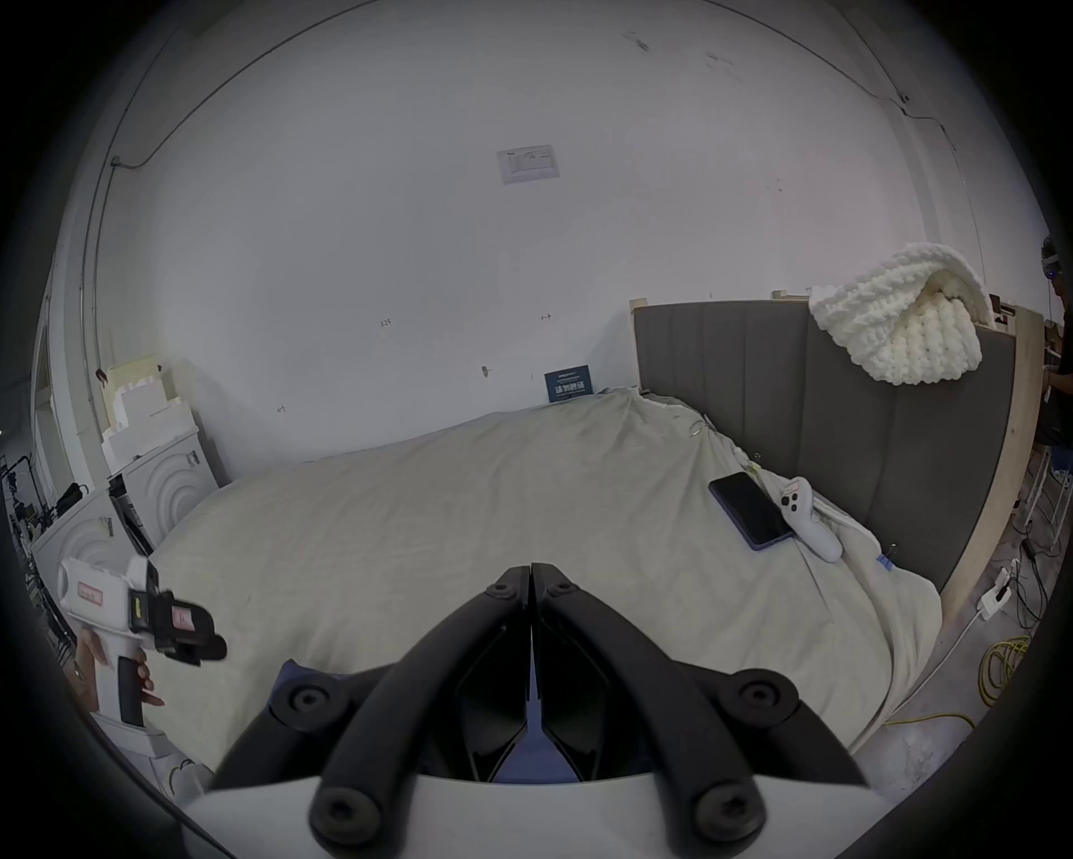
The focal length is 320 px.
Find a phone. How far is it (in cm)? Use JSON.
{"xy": [758, 517], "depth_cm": 38.8}
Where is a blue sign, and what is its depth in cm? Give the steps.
Pixel: (564, 383)
Endpoints: (547, 388), (590, 379)
Size in the image = sqrt((590 - 547)^2 + (388 - 379)^2) = 44 px
Real size: about 17.4 cm
Depth = focal length * real size / size in the image = 320 * 17.4 / 44 = 126.5 cm
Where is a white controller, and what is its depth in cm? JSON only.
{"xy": [795, 502], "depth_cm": 33.3}
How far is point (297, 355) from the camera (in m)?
1.085
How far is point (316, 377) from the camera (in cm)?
112.5
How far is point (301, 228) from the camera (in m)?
0.907
